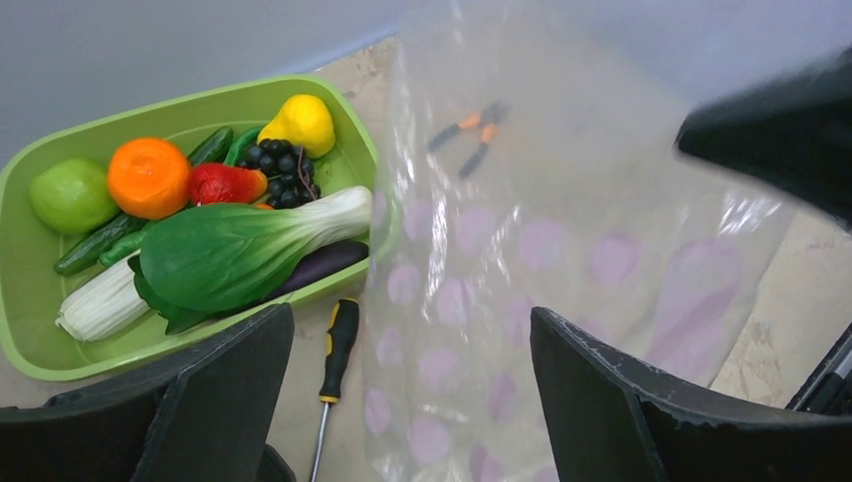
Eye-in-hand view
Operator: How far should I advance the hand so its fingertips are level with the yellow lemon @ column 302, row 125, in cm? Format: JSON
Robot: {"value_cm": 34.2}
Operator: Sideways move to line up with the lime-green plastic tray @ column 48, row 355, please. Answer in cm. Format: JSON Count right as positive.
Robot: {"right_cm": -32.0}
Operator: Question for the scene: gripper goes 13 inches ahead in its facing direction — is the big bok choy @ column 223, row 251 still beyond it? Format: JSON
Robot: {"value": false}
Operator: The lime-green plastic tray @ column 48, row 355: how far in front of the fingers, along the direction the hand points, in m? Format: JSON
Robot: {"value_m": 0.092}
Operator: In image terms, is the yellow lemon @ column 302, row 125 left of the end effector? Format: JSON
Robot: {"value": true}
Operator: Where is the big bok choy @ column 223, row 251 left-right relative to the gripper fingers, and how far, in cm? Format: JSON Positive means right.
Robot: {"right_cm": -16.2}
